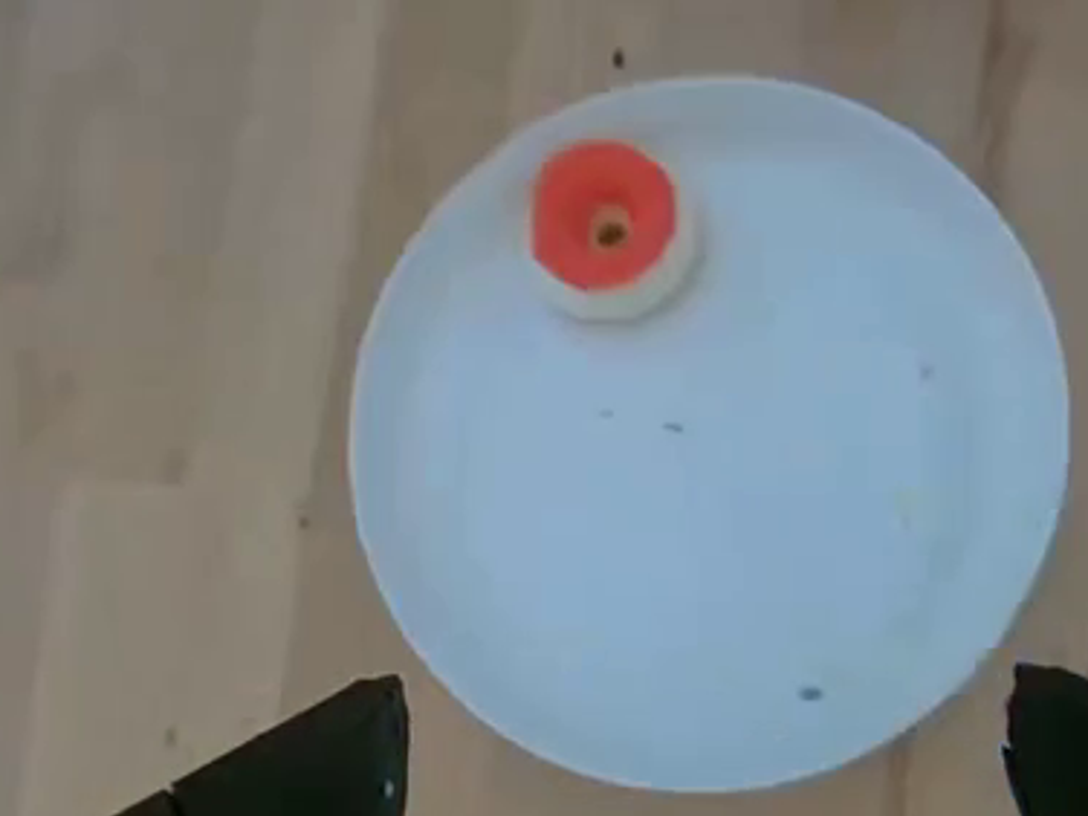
(1) the plate at (707,435) how wide
Answer in cm.
Solution: 21.2 centimetres.
(2) How much distance separates the camera from the plate at (707,435)? Answer in cm.
Solution: 28.0 centimetres.
